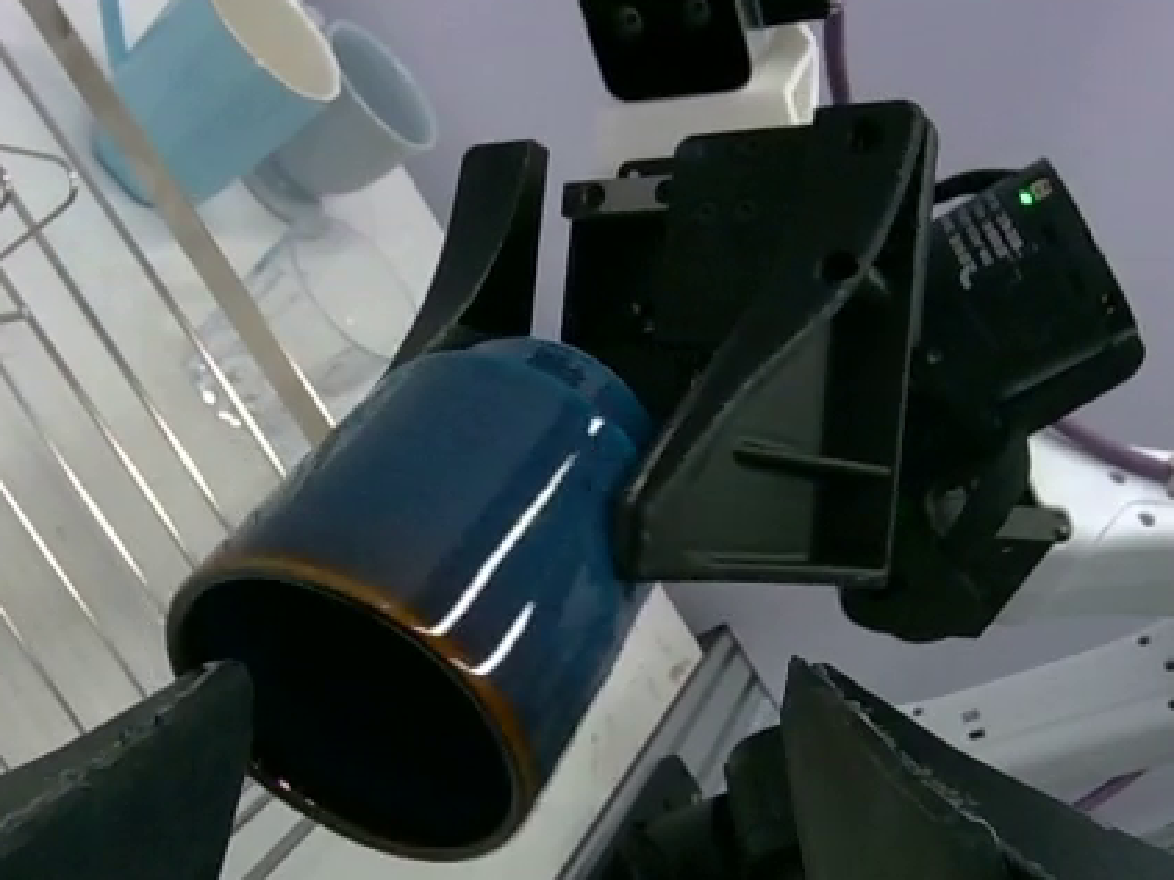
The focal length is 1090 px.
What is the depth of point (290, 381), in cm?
42.1
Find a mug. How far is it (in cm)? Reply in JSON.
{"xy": [426, 612], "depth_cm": 14.9}
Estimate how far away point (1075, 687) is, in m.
0.518
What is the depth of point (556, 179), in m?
0.843
